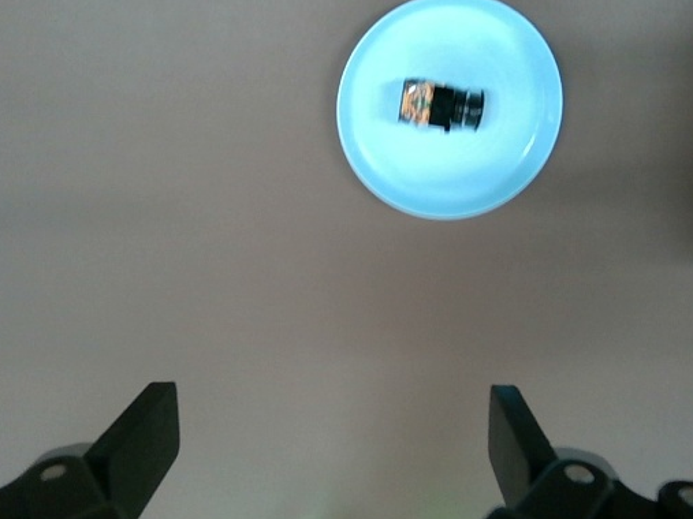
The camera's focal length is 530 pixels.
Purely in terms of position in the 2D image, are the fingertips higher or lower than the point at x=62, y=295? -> lower
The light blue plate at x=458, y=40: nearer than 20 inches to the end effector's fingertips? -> yes
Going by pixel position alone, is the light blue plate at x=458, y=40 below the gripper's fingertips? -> no
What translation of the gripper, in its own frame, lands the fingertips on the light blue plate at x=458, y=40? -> right: 3.3 inches, up: 7.1 inches, forward: 11.1 inches
